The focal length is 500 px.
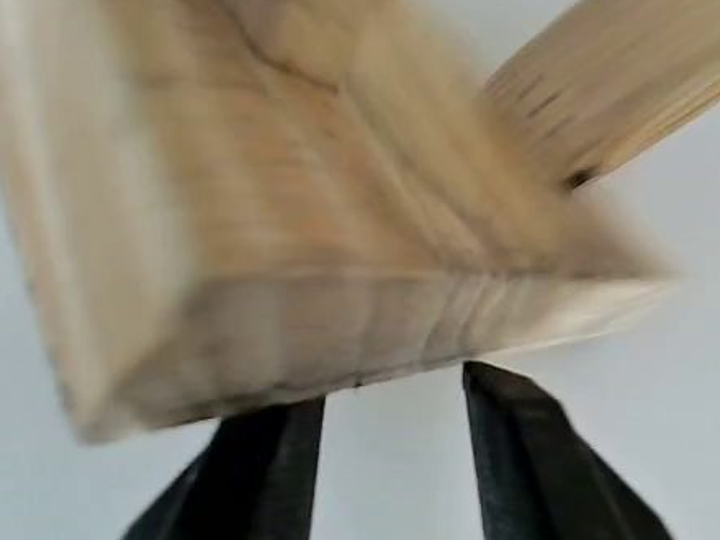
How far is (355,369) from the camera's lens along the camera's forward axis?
3.06 inches

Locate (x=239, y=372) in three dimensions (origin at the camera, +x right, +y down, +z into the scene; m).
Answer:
(-0.016, 0.014, 0.067)

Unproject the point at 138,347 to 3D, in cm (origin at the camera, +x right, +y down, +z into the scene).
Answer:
(-2.5, 0.9, 5.9)

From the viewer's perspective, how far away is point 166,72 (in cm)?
6.7

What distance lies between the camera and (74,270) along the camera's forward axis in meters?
0.07

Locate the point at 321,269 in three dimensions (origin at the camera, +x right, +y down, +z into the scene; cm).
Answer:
(-0.5, 0.0, 6.1)

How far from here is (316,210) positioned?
0.07 metres

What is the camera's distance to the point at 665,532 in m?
0.06

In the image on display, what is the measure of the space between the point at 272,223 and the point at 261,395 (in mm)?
25

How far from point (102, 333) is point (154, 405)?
1.1 centimetres

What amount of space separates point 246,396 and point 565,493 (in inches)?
1.75

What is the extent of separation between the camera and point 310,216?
6.5cm

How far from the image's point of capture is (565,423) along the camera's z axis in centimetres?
6.8

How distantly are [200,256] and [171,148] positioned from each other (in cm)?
1.5

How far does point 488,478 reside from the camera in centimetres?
7.4

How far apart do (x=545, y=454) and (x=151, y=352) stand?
51 mm

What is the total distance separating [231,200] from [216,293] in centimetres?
1.1

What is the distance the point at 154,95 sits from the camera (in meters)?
0.07
